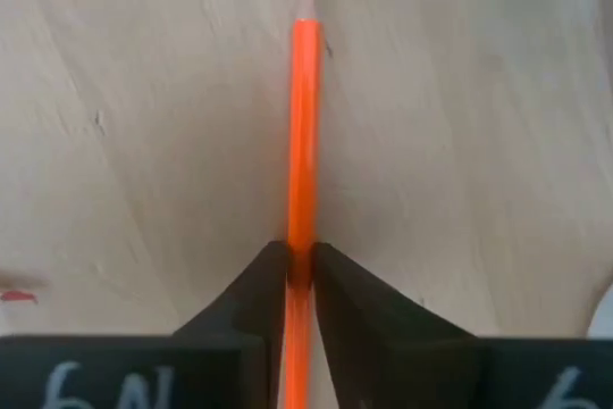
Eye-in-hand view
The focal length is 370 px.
TCP vertical move in camera frame for the orange pencil at <303, 135> ... up
